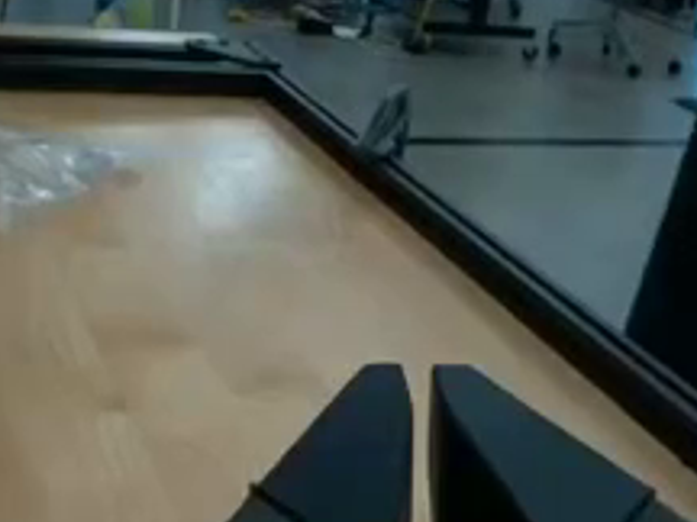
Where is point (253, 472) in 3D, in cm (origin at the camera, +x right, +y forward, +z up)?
(-3.5, 38.2, -7.6)

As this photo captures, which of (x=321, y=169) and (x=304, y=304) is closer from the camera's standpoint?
(x=304, y=304)

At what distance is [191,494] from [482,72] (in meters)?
4.348

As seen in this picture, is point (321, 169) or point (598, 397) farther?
point (321, 169)

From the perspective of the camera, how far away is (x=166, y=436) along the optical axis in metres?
0.390

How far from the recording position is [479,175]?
129.53 inches

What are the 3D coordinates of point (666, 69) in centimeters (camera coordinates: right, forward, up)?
(154.3, 510.3, 93.7)

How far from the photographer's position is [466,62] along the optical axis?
4700mm

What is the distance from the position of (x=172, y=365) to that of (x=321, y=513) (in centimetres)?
37.3

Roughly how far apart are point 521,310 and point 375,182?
16.7 centimetres

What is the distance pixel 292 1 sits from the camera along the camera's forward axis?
4.997 m

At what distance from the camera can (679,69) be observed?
5.033 meters

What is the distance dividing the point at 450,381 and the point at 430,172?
3.173m

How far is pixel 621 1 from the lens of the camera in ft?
17.274

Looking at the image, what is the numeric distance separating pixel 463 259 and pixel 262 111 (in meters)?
0.263

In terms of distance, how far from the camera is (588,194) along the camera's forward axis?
3314 mm

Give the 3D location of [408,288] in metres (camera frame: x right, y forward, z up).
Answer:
(0.031, 0.549, -0.014)

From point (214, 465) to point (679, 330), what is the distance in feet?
2.671

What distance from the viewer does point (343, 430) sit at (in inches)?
3.45

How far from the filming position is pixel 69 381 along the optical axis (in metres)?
0.412
